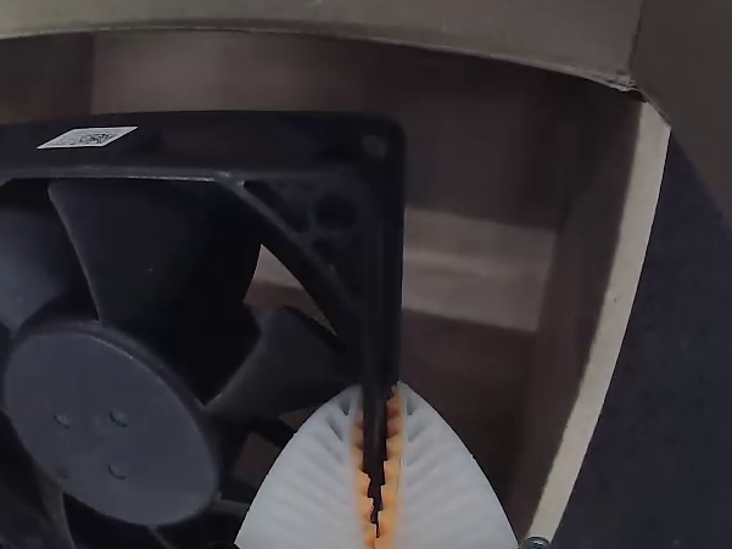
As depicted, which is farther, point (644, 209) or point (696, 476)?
point (696, 476)

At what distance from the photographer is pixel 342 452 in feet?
0.390

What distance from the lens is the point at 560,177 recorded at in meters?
0.189

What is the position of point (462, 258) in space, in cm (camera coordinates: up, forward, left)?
(0.5, 20.5, -2.9)

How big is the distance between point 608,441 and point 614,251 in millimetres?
133

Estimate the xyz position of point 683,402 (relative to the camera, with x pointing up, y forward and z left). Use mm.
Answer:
(-43, 203, -109)

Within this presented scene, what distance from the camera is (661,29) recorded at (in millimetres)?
80

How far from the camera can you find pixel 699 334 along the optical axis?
19.4 centimetres

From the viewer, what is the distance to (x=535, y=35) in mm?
93

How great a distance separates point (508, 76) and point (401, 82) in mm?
32

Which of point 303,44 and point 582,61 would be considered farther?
point 303,44

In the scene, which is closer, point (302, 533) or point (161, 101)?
point (302, 533)

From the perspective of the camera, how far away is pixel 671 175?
18.2 cm

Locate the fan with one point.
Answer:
(167, 340)

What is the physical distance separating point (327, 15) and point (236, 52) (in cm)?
11.0

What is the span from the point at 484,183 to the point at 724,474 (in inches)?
5.62

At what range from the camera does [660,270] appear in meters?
0.192

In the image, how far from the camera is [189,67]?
205 millimetres
